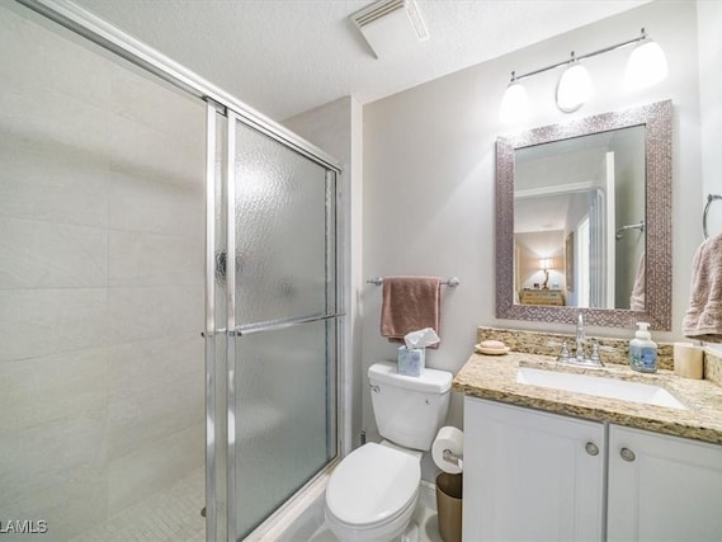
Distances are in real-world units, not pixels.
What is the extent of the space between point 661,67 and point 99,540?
3.04 meters

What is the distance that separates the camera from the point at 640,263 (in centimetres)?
114

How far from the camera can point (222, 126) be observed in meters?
1.07

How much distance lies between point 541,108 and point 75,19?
166 cm

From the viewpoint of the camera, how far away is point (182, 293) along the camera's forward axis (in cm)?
173

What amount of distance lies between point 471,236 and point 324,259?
807mm

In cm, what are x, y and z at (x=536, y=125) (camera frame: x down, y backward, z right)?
(-69, -134, 83)

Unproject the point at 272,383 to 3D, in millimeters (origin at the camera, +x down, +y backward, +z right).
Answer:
(508, -1301, -398)

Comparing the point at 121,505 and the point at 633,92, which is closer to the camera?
the point at 633,92

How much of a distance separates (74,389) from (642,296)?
2445 millimetres

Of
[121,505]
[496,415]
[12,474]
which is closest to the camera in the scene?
[496,415]

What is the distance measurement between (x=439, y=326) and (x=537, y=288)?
496 millimetres

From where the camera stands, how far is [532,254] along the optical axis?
52.7 inches

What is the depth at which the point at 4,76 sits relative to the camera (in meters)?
1.13

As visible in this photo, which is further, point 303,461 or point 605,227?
point 303,461

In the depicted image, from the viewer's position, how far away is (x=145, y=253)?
5.10ft

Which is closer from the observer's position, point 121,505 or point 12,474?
point 12,474

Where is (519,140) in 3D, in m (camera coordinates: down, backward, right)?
(-0.63, -1.36, 0.76)

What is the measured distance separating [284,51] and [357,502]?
6.49ft

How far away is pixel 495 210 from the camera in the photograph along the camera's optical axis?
1411 millimetres

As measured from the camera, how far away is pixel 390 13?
1.15m

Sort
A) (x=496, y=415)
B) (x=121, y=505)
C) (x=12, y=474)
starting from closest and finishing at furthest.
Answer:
(x=496, y=415), (x=12, y=474), (x=121, y=505)

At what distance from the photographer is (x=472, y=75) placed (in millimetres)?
1478
